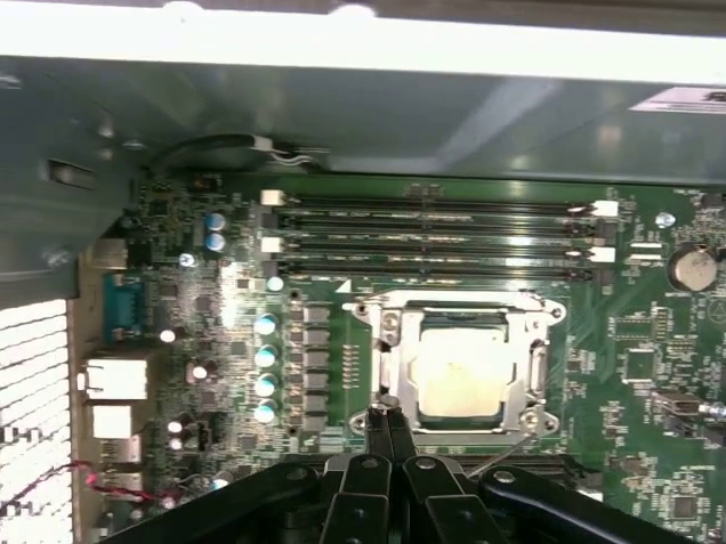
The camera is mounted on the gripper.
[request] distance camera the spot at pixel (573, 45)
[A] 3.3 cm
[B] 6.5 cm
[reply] [B]
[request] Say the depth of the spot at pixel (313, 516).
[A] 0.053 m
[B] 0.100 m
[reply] [B]
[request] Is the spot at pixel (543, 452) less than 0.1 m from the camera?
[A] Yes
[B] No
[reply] [B]
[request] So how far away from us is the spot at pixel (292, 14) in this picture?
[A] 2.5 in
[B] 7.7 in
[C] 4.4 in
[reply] [A]
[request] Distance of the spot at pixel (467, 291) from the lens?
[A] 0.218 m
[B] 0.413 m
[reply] [A]
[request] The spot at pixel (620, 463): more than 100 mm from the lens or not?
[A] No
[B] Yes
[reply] [B]
